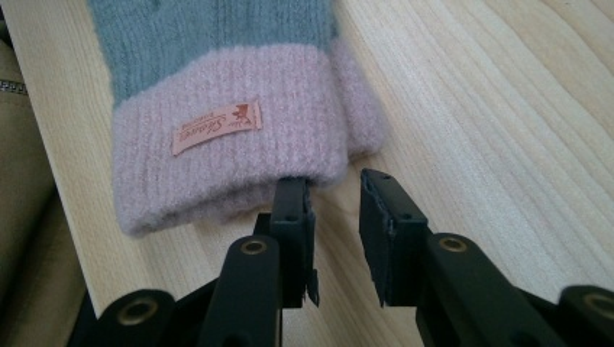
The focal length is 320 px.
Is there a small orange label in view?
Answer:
yep
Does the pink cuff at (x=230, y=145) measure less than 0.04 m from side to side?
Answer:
nope
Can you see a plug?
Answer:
nope
